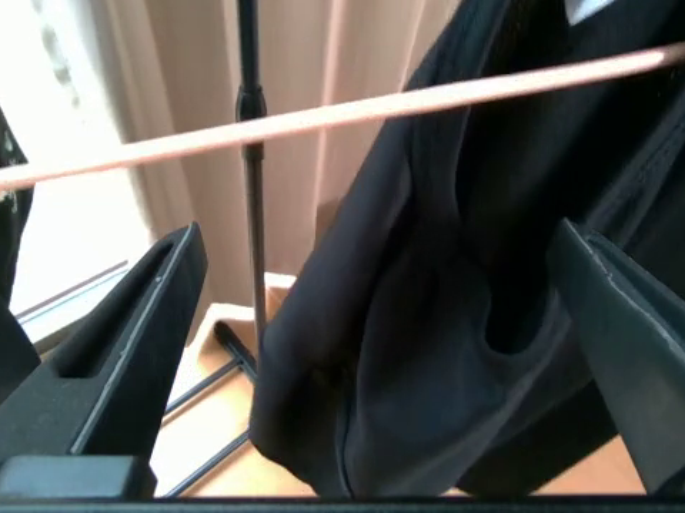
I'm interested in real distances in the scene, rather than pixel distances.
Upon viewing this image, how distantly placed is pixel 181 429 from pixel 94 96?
0.791 meters

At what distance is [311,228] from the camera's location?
1.181 meters

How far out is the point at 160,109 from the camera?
0.735m

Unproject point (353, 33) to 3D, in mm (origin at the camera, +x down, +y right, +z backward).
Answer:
(-419, 20, -873)

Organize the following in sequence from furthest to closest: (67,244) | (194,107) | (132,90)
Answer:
(67,244), (194,107), (132,90)

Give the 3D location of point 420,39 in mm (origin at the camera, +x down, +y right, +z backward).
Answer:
(-428, 153, -913)

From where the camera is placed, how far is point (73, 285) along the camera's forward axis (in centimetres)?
117.2

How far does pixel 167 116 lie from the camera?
29.90 inches

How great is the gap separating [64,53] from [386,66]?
57.1 cm

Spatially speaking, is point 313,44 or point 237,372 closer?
point 313,44

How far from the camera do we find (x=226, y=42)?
666 mm

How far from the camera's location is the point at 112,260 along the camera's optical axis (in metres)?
1.194

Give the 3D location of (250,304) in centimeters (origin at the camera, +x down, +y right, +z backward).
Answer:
(12.9, -24.9, -127.0)

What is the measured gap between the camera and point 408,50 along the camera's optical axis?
3.000 ft

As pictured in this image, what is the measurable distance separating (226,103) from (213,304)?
2.068 ft

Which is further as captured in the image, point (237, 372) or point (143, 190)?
point (237, 372)

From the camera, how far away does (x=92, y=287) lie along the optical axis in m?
1.177

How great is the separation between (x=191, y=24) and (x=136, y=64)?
3.89 inches

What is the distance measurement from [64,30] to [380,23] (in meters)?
0.533

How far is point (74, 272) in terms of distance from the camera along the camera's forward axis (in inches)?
45.70

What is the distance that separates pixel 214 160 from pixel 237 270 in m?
0.351

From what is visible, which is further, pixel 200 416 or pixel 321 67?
pixel 200 416

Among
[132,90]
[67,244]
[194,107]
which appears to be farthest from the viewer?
[67,244]
